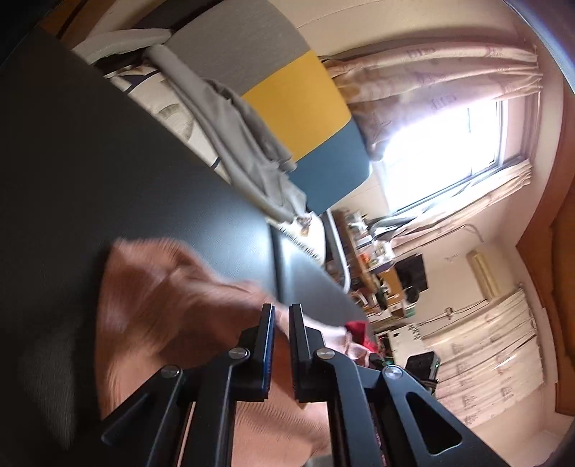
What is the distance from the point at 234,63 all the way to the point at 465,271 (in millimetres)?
3600

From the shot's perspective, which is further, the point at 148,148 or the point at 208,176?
the point at 208,176

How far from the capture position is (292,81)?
0.646 meters

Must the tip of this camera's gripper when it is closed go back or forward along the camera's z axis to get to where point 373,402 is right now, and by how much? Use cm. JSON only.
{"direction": "back", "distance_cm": 7.4}

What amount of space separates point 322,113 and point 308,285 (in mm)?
713

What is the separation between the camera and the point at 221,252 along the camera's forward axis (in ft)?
0.916

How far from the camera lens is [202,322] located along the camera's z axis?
0.432ft

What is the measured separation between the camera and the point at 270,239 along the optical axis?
426 millimetres

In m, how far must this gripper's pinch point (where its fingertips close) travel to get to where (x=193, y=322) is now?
0.059

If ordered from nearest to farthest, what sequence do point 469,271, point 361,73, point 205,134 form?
point 205,134 < point 361,73 < point 469,271

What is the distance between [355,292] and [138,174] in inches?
63.36

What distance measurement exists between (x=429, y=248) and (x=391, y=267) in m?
0.558

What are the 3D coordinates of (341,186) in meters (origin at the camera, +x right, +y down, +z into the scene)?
(0.315, -0.337, 1.104)

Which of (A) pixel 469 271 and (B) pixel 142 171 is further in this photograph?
(A) pixel 469 271

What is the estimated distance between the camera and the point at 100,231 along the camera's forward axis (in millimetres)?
140

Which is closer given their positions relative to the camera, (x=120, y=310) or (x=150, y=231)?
(x=120, y=310)

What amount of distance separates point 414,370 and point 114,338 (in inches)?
19.27

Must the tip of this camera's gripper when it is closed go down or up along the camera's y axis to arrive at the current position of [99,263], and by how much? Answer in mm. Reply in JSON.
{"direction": "up", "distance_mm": 24}

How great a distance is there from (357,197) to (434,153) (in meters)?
0.764

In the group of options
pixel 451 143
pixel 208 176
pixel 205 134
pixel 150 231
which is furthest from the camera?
pixel 451 143

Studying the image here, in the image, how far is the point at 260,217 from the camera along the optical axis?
42.0 cm

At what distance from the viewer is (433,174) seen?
148.0cm

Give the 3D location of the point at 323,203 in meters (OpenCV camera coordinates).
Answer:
(0.217, -0.247, 1.139)

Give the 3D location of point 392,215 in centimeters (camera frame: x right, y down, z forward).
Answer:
(97.4, -31.1, 175.8)

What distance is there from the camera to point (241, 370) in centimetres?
6.9

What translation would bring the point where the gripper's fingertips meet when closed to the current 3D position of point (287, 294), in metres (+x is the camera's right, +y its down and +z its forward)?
(0.010, 0.043, 0.257)

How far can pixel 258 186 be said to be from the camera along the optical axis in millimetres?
668
